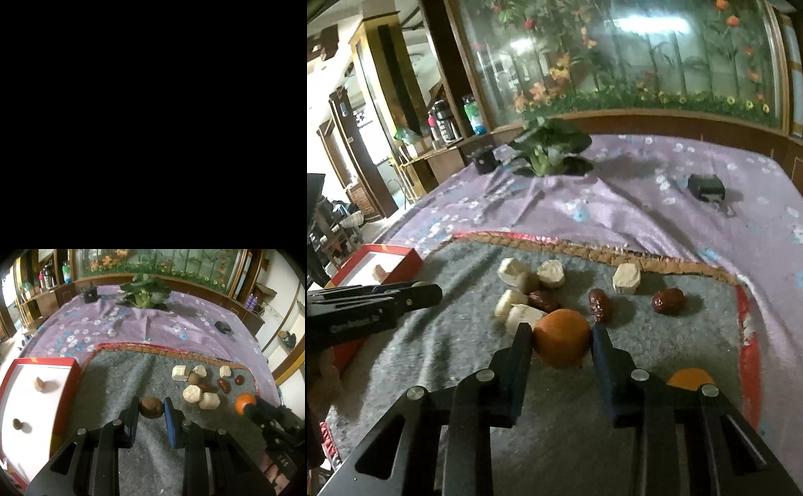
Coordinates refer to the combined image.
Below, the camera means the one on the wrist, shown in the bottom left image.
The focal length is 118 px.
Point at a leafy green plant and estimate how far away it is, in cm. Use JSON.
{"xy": [146, 294], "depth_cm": 28.8}
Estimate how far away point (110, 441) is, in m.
0.06
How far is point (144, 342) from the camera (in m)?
0.23
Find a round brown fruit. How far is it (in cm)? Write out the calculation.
Pixel: (151, 409)
Edges: (151, 396), (151, 419)
Apparent span = 419 - 396 = 23 px
Actual span ≈ 2.3 cm
Distance = focal length * actual span / apparent span = 118 * 2.3 / 23 = 11.8 cm
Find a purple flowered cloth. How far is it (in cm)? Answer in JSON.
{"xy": [133, 325], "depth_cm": 27.9}
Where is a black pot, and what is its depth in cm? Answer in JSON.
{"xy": [90, 294], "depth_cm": 32.9}
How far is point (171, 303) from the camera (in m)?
0.40
